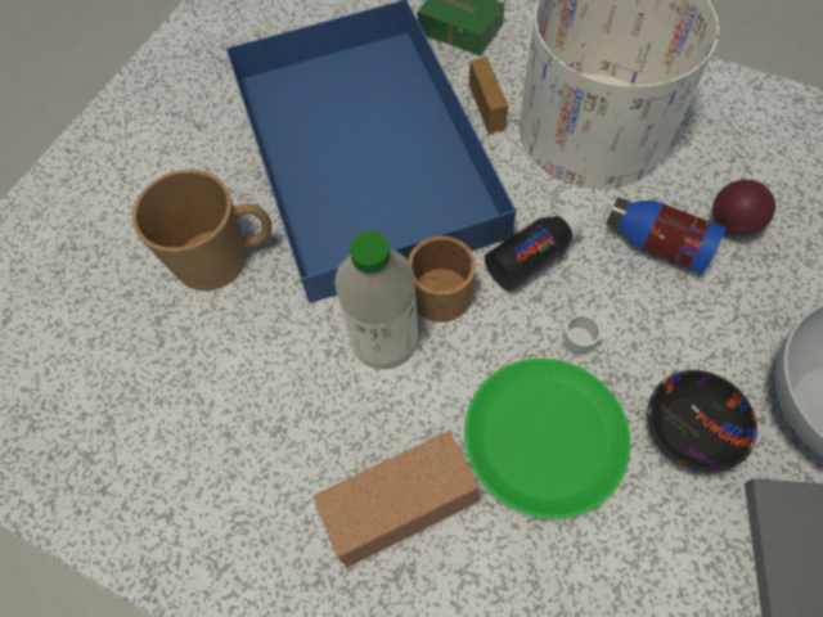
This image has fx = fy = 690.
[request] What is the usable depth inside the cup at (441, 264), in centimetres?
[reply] 5.5 centimeters.
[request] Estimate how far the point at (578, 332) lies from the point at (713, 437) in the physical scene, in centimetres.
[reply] 14.7 centimeters.
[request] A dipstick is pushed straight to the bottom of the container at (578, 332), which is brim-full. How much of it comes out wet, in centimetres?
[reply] 2.1 centimeters.
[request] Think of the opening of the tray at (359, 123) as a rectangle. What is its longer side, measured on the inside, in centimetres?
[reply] 31.6 centimeters.
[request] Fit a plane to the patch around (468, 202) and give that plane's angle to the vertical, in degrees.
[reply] 90°.
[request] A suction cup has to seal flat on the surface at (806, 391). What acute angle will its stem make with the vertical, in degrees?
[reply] 0°.
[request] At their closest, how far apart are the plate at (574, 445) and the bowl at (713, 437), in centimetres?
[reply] 1.6 centimeters.
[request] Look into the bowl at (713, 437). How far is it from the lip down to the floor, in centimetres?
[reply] 2.2 centimeters.
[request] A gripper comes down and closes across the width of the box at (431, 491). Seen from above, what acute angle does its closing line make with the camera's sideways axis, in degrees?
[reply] 68°.
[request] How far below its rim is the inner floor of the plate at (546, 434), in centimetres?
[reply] 0.8 centimeters.
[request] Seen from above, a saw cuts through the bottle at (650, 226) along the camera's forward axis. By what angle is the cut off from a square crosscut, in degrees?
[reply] 29°.
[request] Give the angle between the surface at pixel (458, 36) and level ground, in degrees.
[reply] 90°.
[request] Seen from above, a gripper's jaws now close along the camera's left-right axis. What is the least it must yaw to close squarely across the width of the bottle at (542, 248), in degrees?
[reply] 57°.
